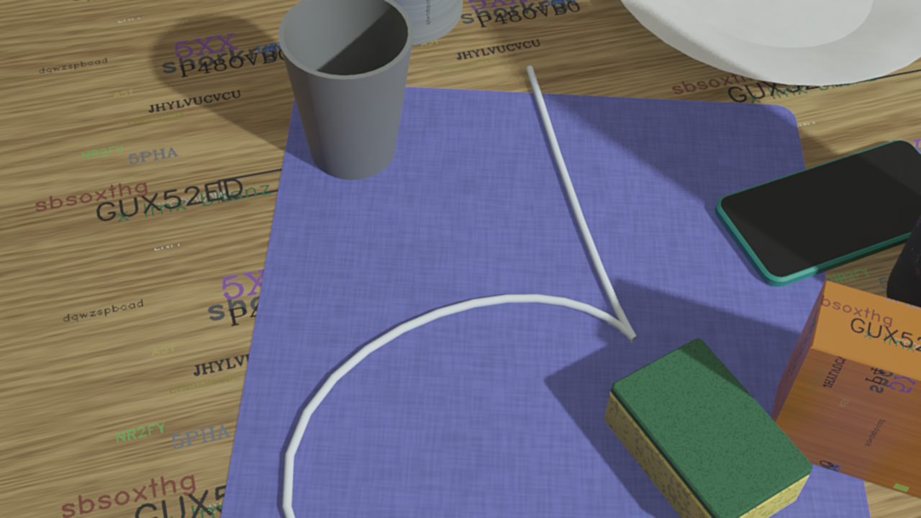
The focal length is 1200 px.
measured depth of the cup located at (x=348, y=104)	26.0 inches
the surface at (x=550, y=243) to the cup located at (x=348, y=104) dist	5.6 inches
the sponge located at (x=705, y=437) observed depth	22.9 inches
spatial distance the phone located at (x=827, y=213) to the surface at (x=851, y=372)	7.2 inches
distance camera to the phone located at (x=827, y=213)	27.8 inches
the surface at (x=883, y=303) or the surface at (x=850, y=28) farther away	the surface at (x=850, y=28)
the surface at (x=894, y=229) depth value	27.6 inches
